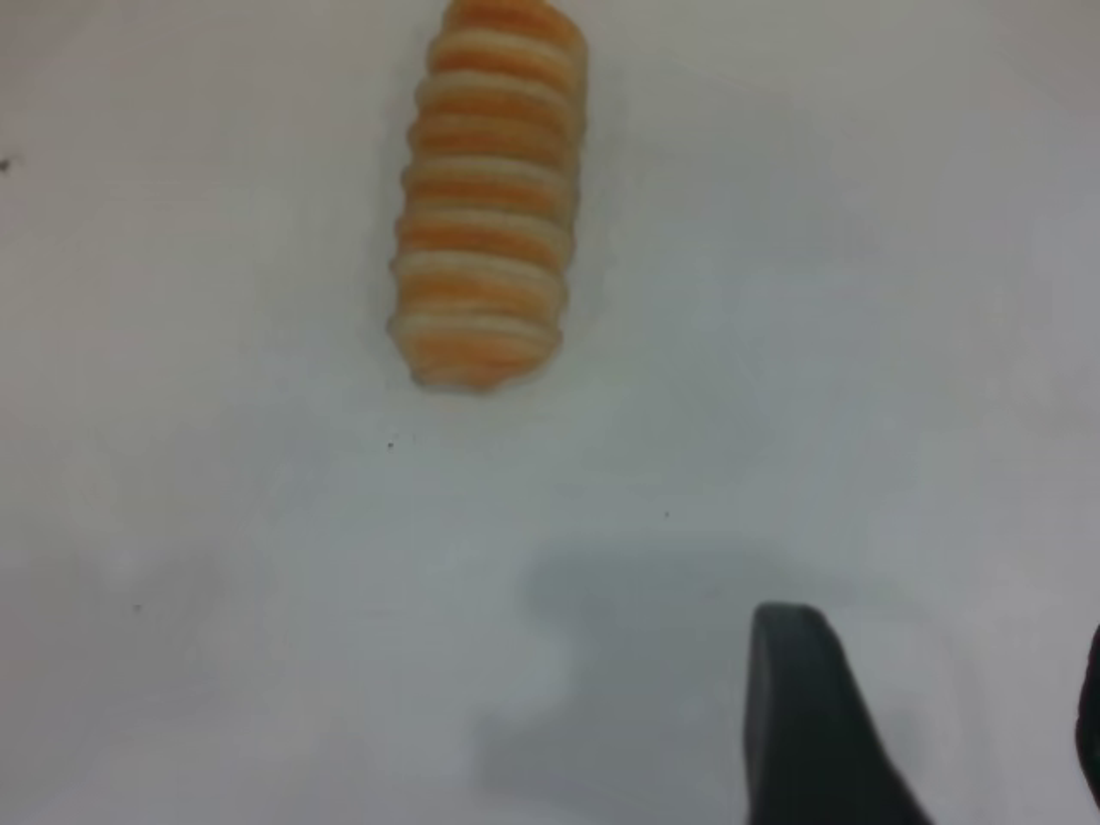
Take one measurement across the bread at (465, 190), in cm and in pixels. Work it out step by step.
Actual size ≈ 6.3 cm
Edge pixels: (402, 184), (578, 203)
Size in the image = √((578 − 402)² + (203 − 184)²) = 177 px
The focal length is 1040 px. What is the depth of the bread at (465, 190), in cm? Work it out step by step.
Depth = focal length × actual size ÷ size in the image = 1040 × 6.3 ÷ 177 = 37.0 cm
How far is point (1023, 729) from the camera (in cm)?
38.5
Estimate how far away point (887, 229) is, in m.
0.413
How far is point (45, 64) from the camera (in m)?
0.401
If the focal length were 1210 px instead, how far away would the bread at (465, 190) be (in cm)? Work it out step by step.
Depth = focal length × actual size ÷ size in the image = 1210 × 6.3 ÷ 177 = 43.1 cm
